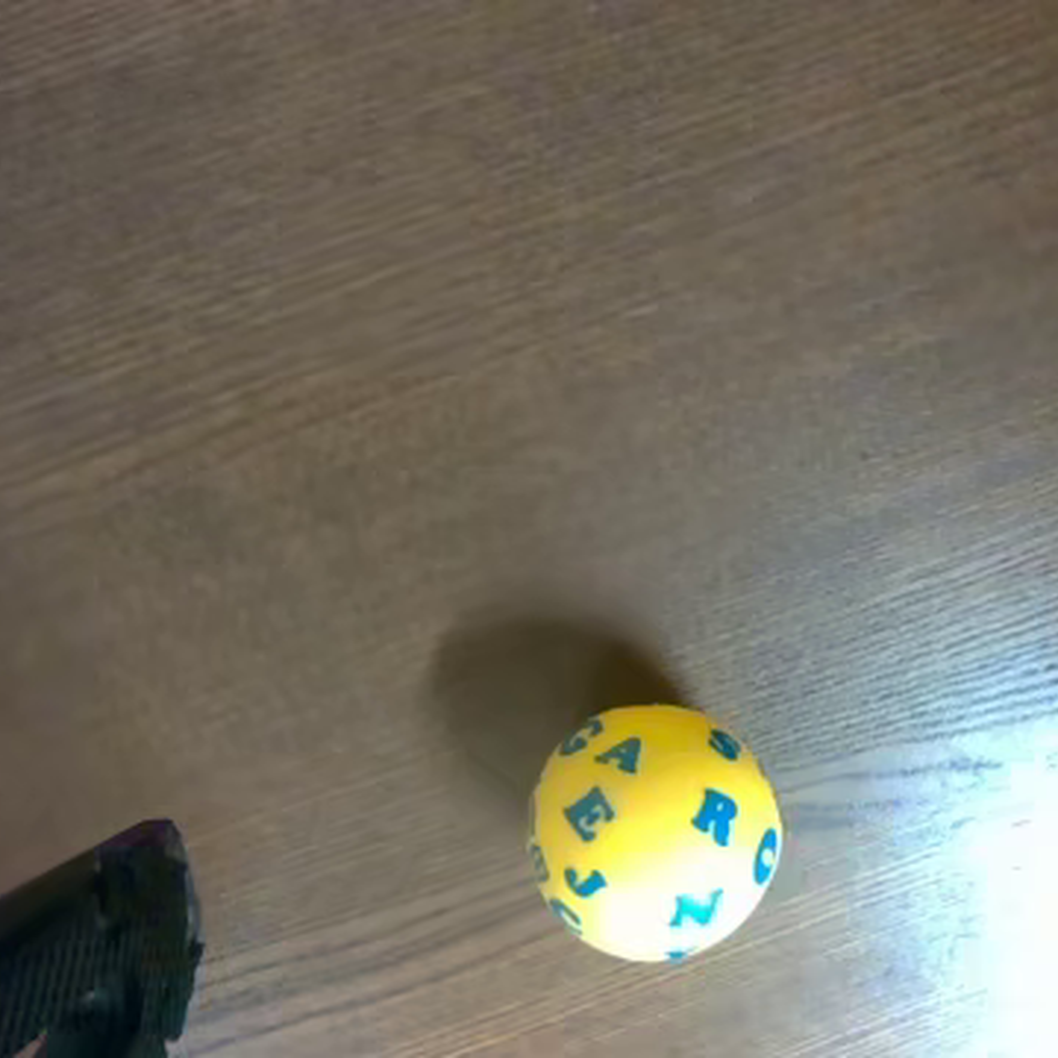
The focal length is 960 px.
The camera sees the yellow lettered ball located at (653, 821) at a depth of 228mm.
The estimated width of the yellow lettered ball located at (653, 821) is 62mm.
